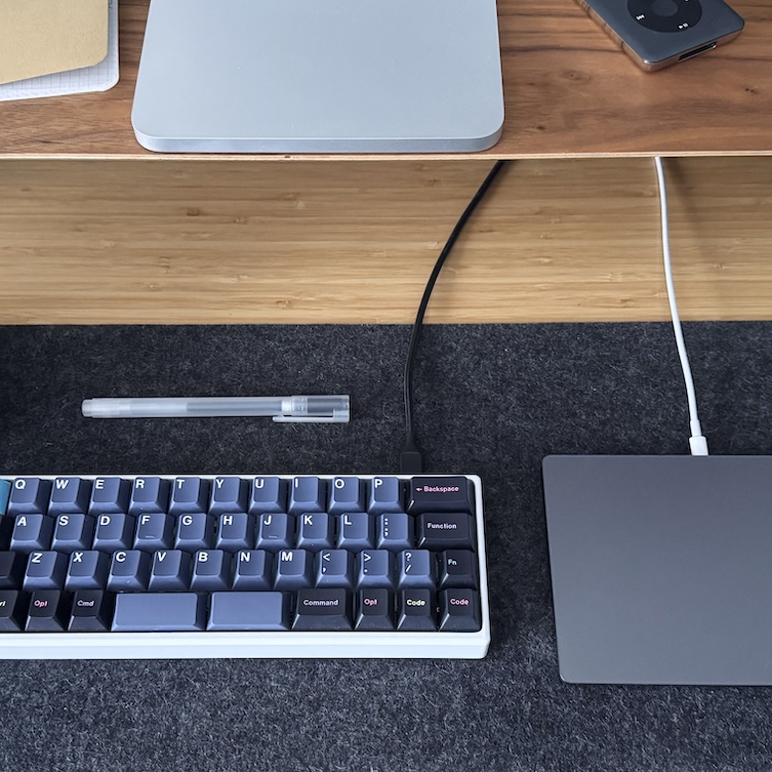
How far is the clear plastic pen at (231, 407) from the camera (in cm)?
57.0
